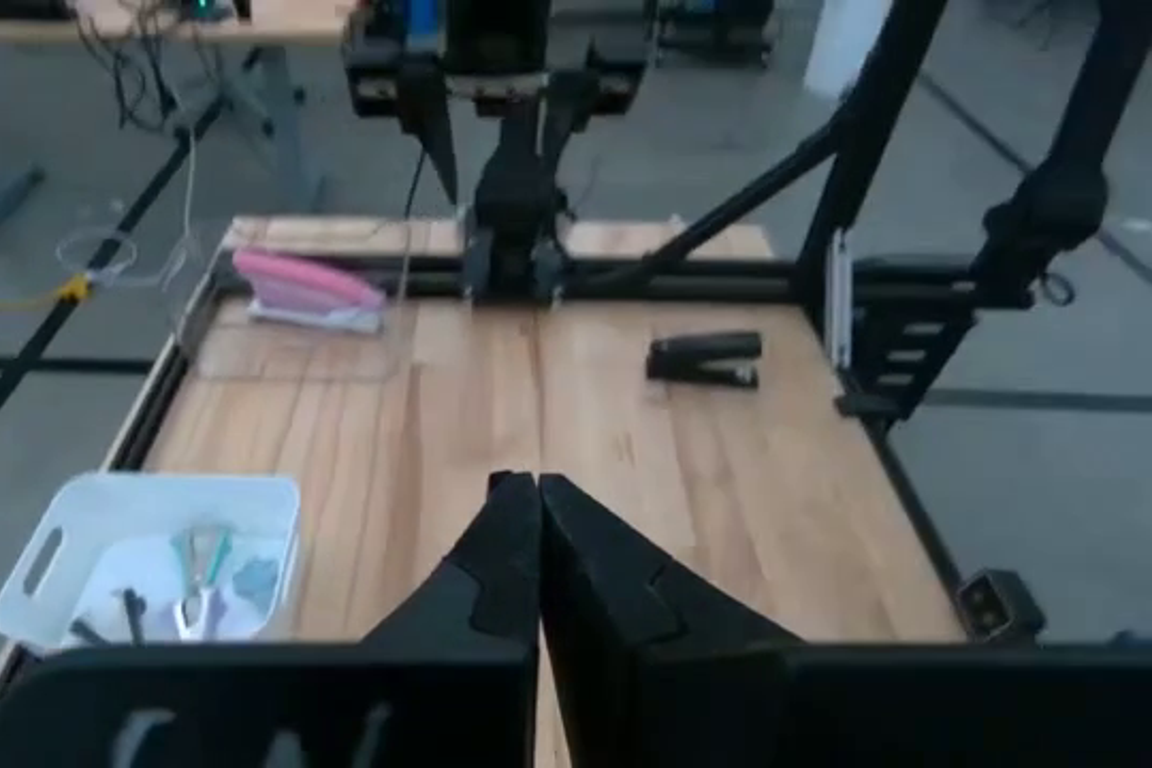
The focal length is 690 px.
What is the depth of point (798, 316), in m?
0.841
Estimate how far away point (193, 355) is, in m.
0.781
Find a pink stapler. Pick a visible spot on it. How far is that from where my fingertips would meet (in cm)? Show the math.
Where the fingertips would meet: at (541, 511), depth: about 11.0 cm
Pink stapler: at (308, 295), depth: about 78.8 cm
Ahead = object depth - fingertip depth = 78.8 - 11.0 = 67.8 cm
Right of the fingertips: about -20.2 cm
Down from the fingertips: about -12.8 cm
Total distance = sqrt(ahead^2 + right^2 + down^2) = sqrt(67.8^2 + (-20.2)^2 + (-12.8)^2) = 71.9 cm
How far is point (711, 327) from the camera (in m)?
0.827
